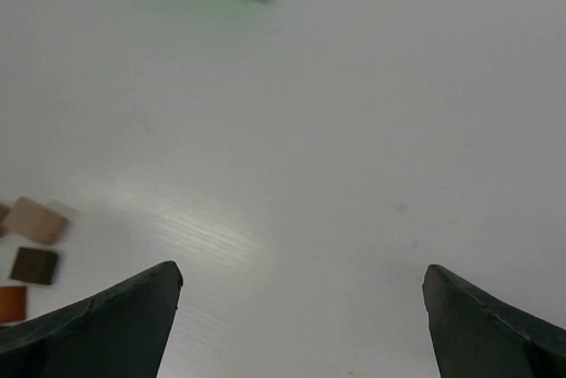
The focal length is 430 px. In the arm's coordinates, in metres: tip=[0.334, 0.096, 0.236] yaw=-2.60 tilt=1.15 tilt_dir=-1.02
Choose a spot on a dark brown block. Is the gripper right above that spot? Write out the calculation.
Dark brown block: at (36, 264)
Going straight down, the gripper lands at: (317, 313)
Offset right in the picture ~ -0.242 m
Offset up in the picture ~ 0.038 m
Picture right, in the arm's axes = (cos(yaw), sin(yaw)) = (cos(-2.60), sin(-2.60)) = (-0.857, -0.516)
Picture up, in the arm's axes = (-sin(yaw), cos(yaw)) = (0.516, -0.857)
Move = offset right * picture right + offset up * picture up = -0.242 * (-0.857, -0.516) + 0.038 * (0.516, -0.857) = (0.227, 0.092) m
New position = tip + move = (0.334, 0.096) + (0.227, 0.092) = (0.561, 0.188) m
Length of the move = sqrt(0.227**2 + 0.092**2) = 0.245 m
Lined up (within 0.02 m)? 0.245 >= 0.02, so no
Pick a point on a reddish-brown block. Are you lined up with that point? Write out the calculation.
Reddish-brown block: at (34, 221)
Going straight down, the gripper lands at: (317, 313)
Offset right in the picture ~ -0.244 m
Offset up in the picture ~ 0.075 m
Picture right, in the arm's axes = (cos(yaw), sin(yaw)) = (cos(-2.60), sin(-2.60)) = (-0.857, -0.516)
Picture up, in the arm's axes = (-sin(yaw), cos(yaw)) = (0.516, -0.857)
Move = offset right * picture right + offset up * picture up = -0.244 * (-0.857, -0.516) + 0.075 * (0.516, -0.857) = (0.248, 0.062) m
New position = tip + move = (0.334, 0.096) + (0.248, 0.062) = (0.582, 0.158) m
Length of the move = sqrt(0.248**2 + 0.062**2) = 0.256 m
Lined up (within 0.02 m)? 0.256 >= 0.02, so no
